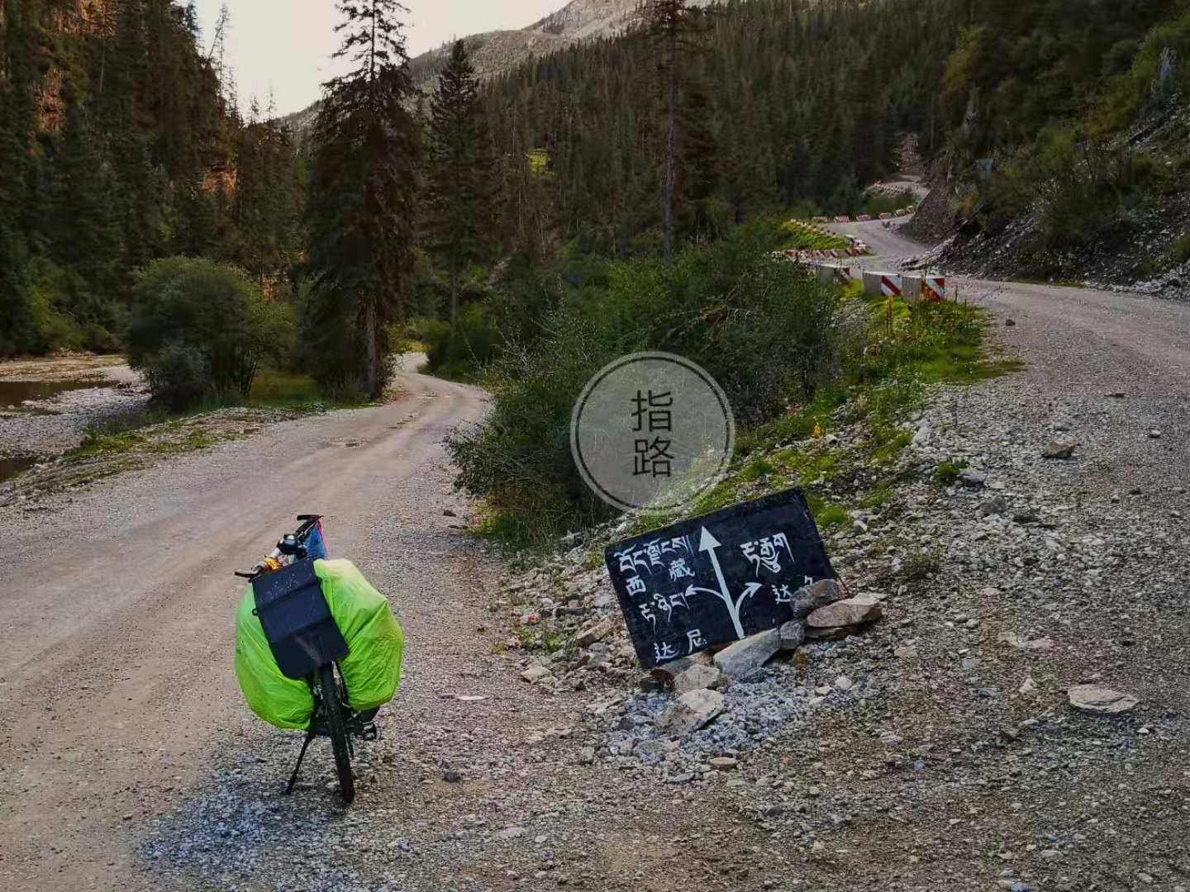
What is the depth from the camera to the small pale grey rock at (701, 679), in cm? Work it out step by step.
Edges: (673, 686), (724, 677)
True size across the view ≈ 36.7 cm
Size in pixels = √((724 − 673)² + (686 − 677)²) = 52 px
Focal length ≈ 960 px
Depth = focal length × true size ÷ size in pixels = 960 × 36.7 ÷ 52 = 677.5 cm
